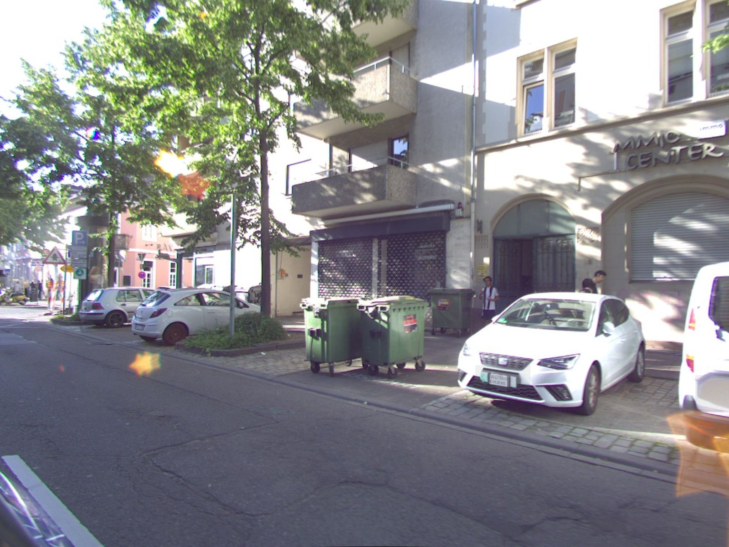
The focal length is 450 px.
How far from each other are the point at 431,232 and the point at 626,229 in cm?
524

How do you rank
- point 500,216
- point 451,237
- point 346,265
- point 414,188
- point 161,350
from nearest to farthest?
point 161,350 → point 500,216 → point 451,237 → point 414,188 → point 346,265

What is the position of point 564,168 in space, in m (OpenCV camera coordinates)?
(5.17, -2.63, 11.56)

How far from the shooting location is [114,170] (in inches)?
675

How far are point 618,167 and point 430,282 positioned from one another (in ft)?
19.9

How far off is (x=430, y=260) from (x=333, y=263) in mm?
4325

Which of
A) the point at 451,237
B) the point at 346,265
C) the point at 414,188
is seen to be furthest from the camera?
the point at 346,265

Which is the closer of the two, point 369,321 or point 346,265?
point 369,321

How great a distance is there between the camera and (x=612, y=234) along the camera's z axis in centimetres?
1093

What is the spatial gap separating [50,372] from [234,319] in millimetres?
4949

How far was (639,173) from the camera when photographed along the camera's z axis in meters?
10.4

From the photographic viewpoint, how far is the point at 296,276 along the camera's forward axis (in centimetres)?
2165

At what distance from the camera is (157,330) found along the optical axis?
11.6 m

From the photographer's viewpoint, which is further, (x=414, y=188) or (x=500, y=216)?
(x=414, y=188)

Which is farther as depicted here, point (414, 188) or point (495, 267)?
point (414, 188)

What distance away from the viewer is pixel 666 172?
1000 centimetres

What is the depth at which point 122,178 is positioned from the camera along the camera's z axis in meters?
17.7

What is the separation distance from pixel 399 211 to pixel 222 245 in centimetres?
1131

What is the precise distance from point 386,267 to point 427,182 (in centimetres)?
310

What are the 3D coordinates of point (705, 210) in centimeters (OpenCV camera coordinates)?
(757, -136, 983)

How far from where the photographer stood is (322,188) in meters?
15.7

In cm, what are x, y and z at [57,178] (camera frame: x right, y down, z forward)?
(-1135, -339, 1718)

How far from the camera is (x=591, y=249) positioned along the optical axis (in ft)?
36.3
